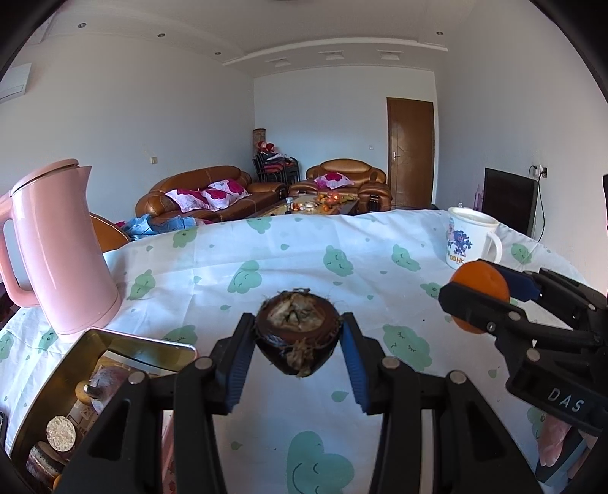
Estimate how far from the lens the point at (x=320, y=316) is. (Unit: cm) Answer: About 10.6 cm.
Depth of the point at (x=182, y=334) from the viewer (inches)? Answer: About 9.0 in.
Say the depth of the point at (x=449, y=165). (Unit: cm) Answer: About 291.9 cm.
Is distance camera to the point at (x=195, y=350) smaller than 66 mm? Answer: No.
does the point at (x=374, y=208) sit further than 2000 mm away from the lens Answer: Yes.
